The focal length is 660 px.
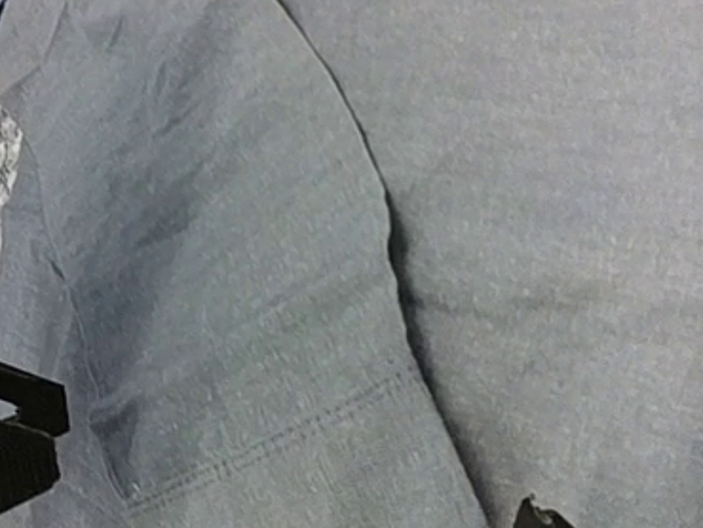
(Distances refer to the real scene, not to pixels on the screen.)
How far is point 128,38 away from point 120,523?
0.701 ft

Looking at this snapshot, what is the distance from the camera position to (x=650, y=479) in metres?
0.136

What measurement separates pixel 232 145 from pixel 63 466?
0.157 metres

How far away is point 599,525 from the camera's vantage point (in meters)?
0.140

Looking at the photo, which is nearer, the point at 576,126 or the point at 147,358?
the point at 576,126

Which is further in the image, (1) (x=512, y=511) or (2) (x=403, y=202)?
(2) (x=403, y=202)

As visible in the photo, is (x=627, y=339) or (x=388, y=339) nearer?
(x=627, y=339)

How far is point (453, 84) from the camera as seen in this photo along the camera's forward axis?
191 mm

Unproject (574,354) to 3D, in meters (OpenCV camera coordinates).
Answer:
(0.055, 0.022, 0.153)

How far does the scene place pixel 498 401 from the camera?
16.2cm

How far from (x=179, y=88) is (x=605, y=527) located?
222 mm

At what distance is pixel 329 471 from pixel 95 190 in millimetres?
169

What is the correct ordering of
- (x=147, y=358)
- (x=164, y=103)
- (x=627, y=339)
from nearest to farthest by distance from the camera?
(x=627, y=339), (x=147, y=358), (x=164, y=103)

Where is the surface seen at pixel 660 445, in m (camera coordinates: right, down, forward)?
(0.072, 0.041, 0.137)

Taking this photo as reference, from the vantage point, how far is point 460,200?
181 millimetres

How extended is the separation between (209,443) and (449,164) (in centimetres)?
11.7

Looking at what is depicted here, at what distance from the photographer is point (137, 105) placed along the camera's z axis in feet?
0.891

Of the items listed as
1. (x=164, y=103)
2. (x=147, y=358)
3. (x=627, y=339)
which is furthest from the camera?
(x=164, y=103)

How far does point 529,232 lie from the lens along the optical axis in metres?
0.167

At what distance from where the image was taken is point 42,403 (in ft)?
0.566

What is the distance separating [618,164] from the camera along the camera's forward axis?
15.9cm

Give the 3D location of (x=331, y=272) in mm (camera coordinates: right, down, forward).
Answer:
(-6, 3, 197)

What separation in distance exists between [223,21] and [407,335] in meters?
0.150
